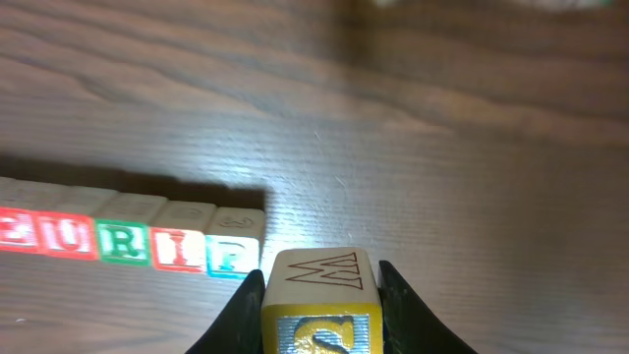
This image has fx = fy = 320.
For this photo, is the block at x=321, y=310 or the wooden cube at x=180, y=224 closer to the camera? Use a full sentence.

When the block at x=321, y=310 and the wooden cube at x=180, y=224 are compared by distance to the camera, the closer is the block.

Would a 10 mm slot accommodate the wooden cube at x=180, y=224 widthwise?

No

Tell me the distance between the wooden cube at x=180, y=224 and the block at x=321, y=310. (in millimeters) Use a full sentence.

The distance from the wooden cube at x=180, y=224 to the block at x=321, y=310 is 124 mm.

